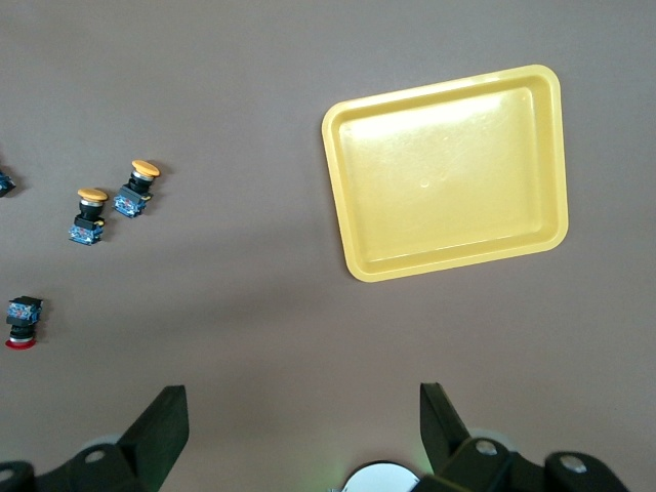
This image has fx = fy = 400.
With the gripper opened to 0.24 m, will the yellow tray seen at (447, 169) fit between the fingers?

no

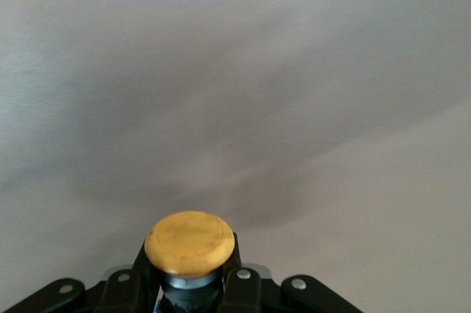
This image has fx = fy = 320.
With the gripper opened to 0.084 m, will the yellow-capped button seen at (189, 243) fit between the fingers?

yes

